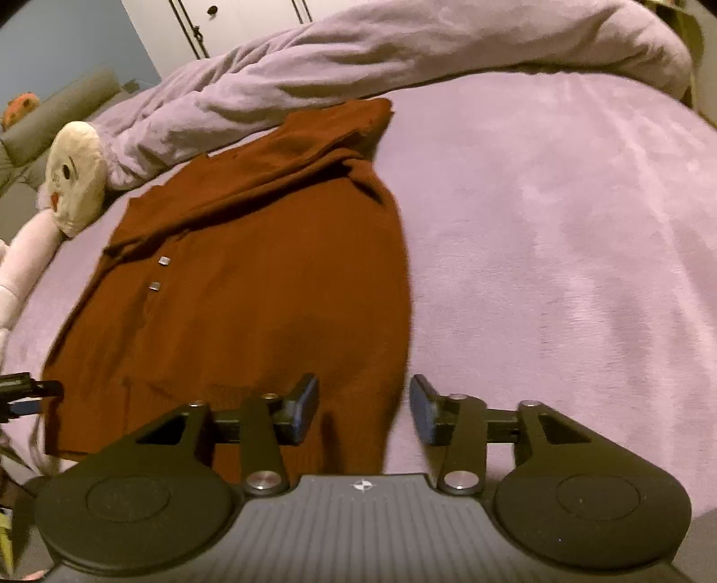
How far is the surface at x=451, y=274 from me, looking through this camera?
20.0 centimetres
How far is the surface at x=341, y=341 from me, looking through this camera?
19.1 centimetres
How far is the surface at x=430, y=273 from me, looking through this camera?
20.4 centimetres
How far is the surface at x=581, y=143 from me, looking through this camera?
24.5 centimetres
